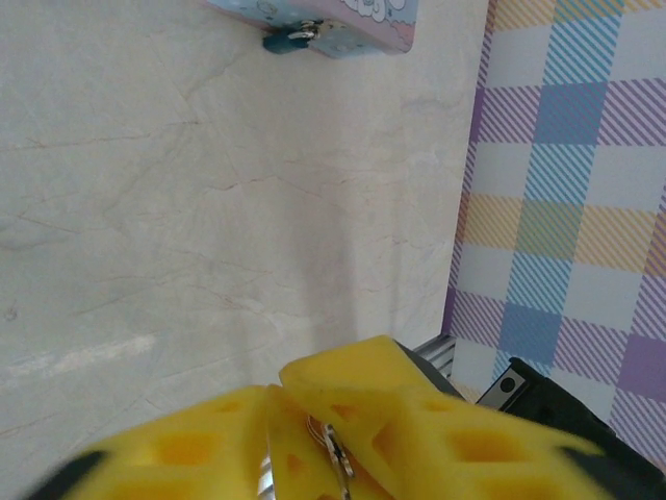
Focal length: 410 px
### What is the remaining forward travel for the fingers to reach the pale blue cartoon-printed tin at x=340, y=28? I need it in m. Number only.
0.259

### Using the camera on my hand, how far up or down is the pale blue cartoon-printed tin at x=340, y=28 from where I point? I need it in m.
0.088 up

